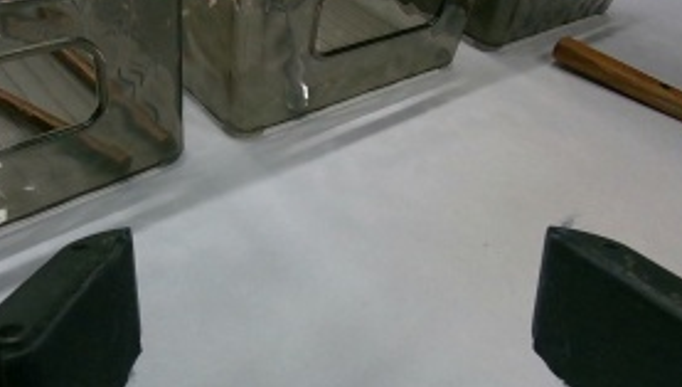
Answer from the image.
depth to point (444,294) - 18.8 cm
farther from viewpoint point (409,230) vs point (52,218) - Point (409,230)
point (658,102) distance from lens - 31.0 cm
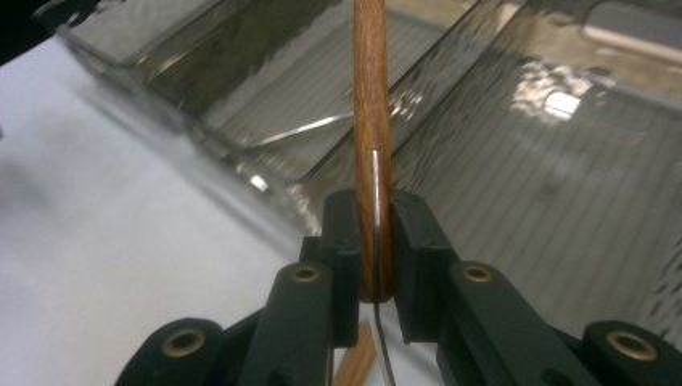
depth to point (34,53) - 41.0 cm
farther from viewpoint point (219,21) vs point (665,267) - Point (219,21)
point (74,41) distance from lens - 28.7 cm
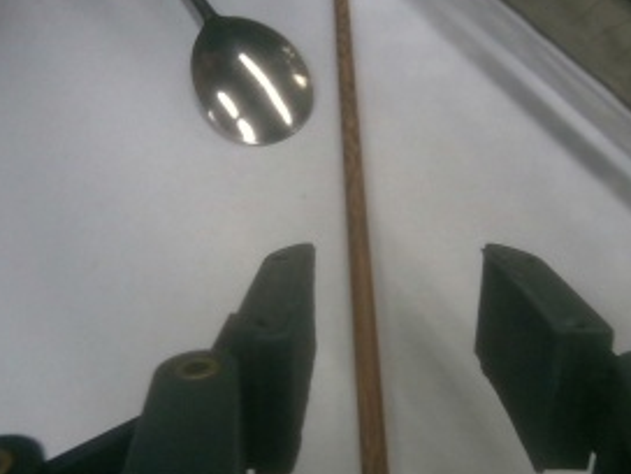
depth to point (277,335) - 7.2 cm
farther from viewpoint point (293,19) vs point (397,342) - Point (293,19)
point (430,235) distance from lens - 14.7 cm
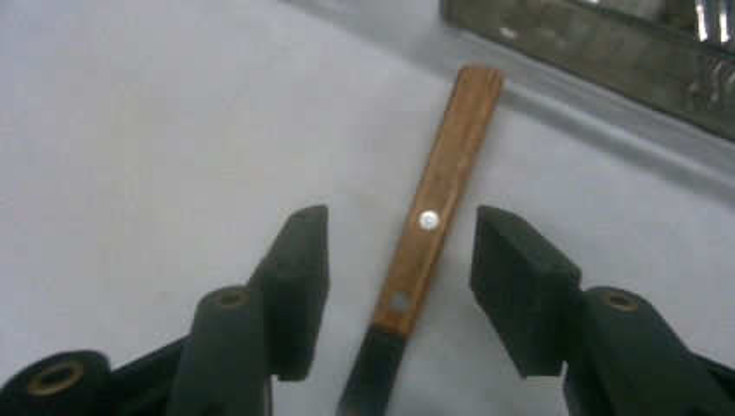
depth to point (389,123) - 14.9 cm
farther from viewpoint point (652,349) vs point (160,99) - Point (160,99)
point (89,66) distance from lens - 17.4 cm
